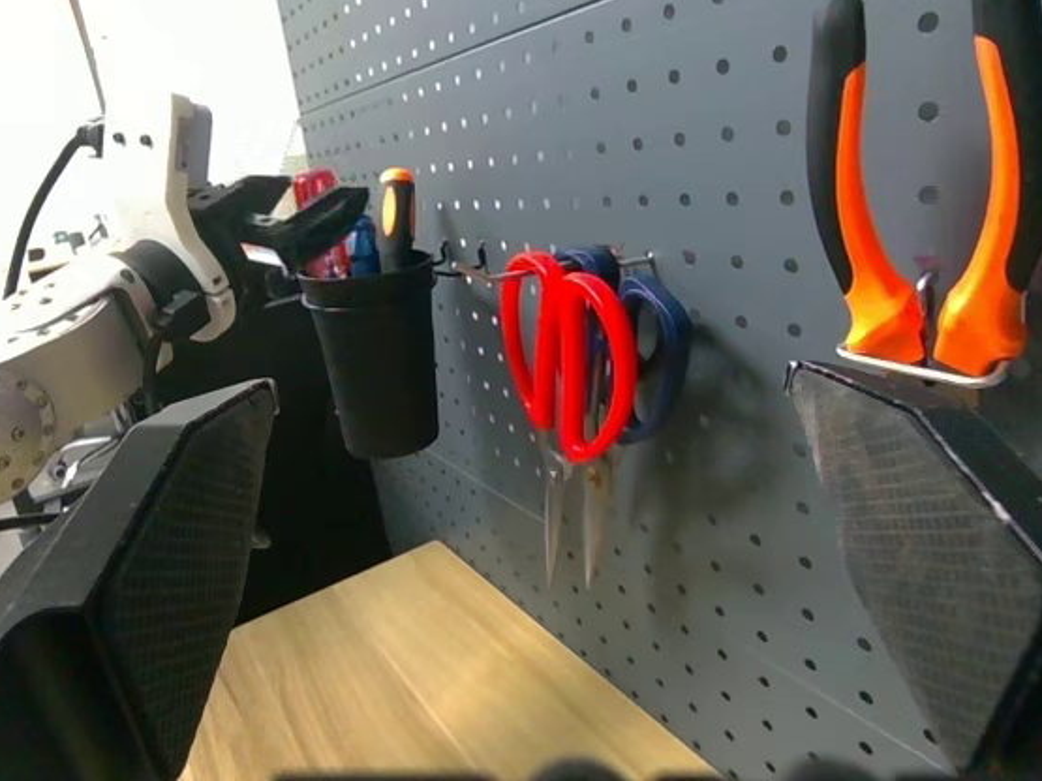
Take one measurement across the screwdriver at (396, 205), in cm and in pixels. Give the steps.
Actual size ≈ 6.6 cm
Edges: (395, 271), (398, 168)
Size in the image = √((398 - 395)² + (271 - 168)²) = 103 px
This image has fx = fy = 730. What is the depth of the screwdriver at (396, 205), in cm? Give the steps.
Distance from the camera = focal length × actual size / size in the image = 730 × 6.6 / 103 = 46.8 cm
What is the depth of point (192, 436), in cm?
7.8
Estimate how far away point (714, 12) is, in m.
0.263
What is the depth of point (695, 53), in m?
0.276
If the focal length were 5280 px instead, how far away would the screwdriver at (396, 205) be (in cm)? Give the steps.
Distance from the camera = focal length × actual size / size in the image = 5280 × 6.6 / 103 = 338.3 cm
